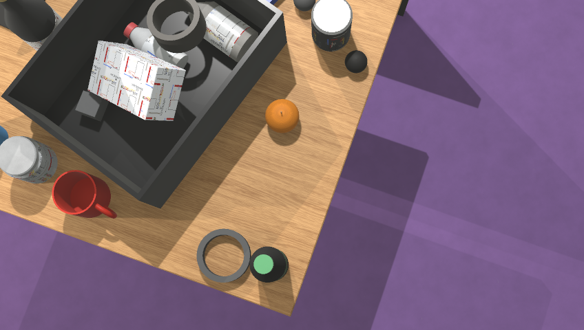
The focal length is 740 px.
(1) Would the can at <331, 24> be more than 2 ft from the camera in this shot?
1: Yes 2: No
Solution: 1
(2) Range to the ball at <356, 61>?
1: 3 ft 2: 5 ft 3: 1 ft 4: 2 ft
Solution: 2
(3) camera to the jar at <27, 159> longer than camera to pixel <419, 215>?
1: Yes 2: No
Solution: 2
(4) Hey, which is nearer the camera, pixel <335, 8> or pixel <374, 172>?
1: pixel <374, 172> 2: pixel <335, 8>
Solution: 2
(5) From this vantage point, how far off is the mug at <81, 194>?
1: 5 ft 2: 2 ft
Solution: 1
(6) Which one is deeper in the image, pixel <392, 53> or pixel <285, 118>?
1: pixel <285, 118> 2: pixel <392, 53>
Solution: 2
